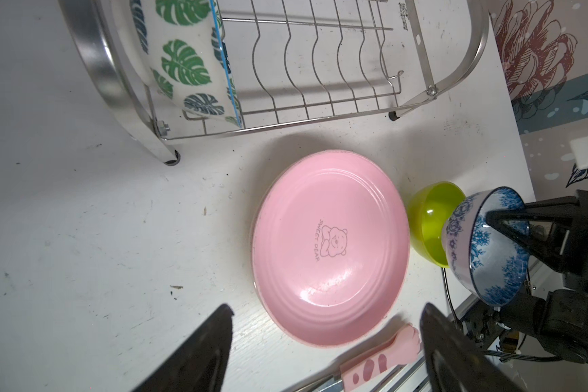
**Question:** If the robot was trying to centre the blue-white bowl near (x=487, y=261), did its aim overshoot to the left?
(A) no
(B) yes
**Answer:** (B) yes

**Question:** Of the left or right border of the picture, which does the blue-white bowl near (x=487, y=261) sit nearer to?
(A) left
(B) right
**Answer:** (B) right

